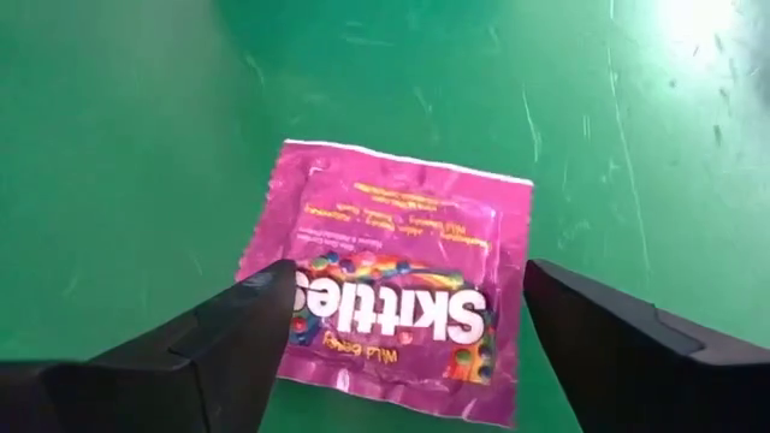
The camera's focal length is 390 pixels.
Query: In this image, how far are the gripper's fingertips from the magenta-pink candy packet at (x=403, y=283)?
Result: 0.8 centimeters, roughly.
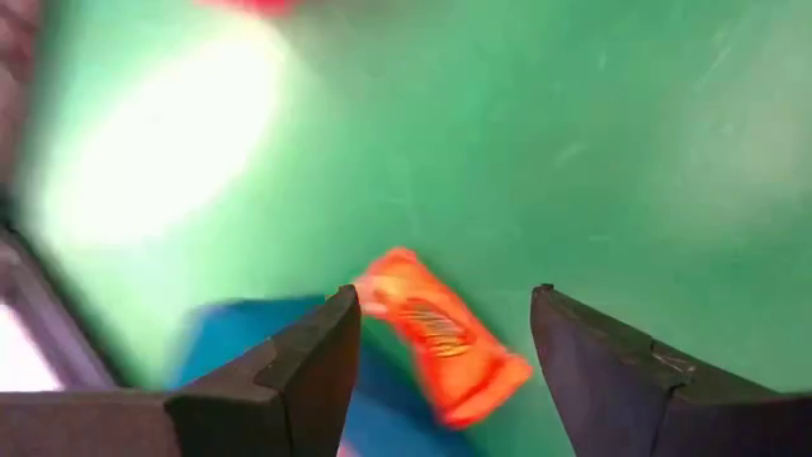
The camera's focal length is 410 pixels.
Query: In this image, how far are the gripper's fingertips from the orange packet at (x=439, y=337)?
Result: 7.3 centimeters, roughly.
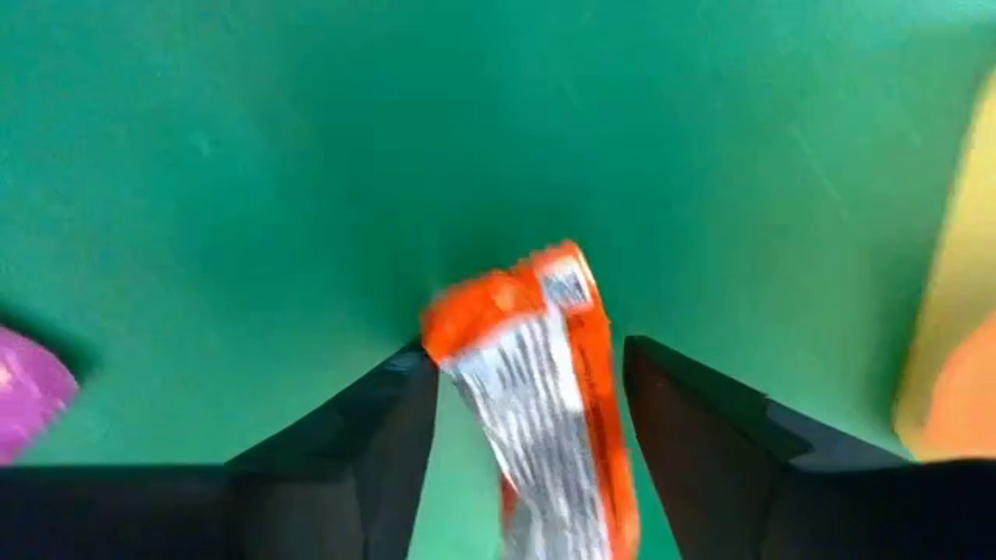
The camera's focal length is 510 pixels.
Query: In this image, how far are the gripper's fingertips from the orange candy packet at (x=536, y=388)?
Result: 1.7 centimeters, roughly.
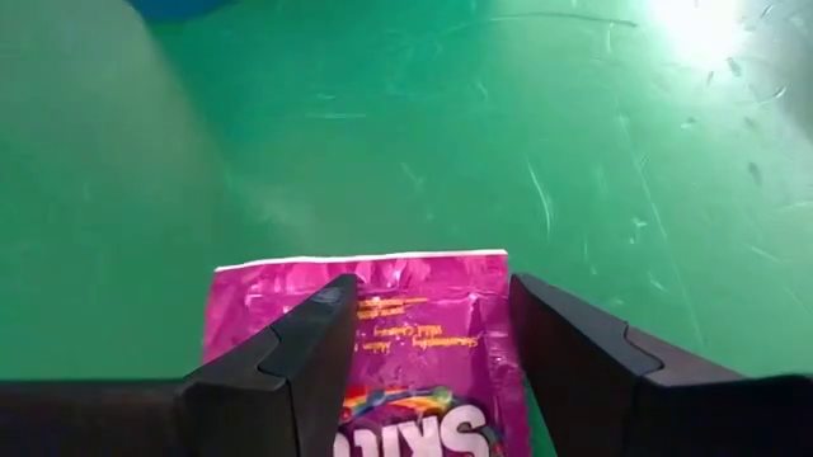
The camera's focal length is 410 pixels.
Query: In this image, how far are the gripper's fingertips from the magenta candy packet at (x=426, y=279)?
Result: 0.6 centimeters, roughly.
